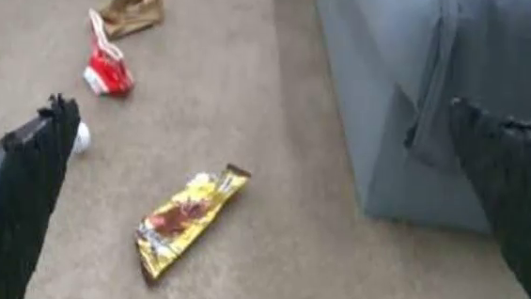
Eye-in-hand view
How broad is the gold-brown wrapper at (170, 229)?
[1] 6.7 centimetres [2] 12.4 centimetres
1
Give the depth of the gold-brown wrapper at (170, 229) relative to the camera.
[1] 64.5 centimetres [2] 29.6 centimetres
1
